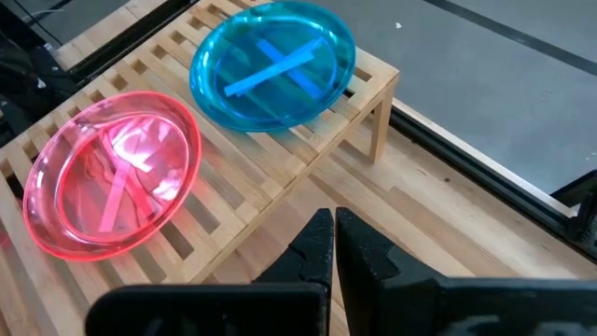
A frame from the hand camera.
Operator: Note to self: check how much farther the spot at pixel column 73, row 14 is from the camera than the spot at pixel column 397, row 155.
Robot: Around 173.8 centimeters.
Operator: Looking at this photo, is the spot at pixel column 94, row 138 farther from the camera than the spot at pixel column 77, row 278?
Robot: Yes.
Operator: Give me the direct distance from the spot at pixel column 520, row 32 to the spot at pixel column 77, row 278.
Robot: Around 202.7 centimeters.
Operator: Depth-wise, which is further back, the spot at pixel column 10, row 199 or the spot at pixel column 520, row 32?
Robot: The spot at pixel column 520, row 32.
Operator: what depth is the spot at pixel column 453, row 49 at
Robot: Around 157.7 centimeters.
